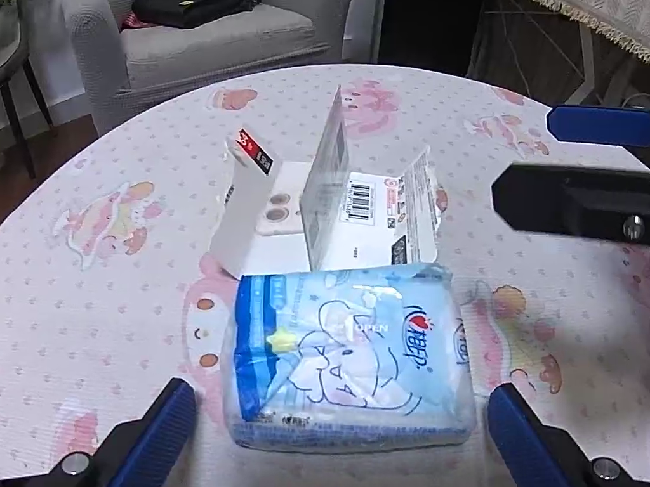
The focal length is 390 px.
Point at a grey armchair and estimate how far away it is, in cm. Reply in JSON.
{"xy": [135, 70], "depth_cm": 68.4}
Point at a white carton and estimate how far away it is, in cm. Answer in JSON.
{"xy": [389, 210], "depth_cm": 17.5}
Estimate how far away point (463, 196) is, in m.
0.185
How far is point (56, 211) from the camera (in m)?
0.164
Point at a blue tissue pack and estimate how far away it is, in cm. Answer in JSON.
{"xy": [353, 359], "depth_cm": 10.9}
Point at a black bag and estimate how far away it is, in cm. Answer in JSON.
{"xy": [181, 0], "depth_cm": 80.4}
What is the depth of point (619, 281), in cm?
15.8
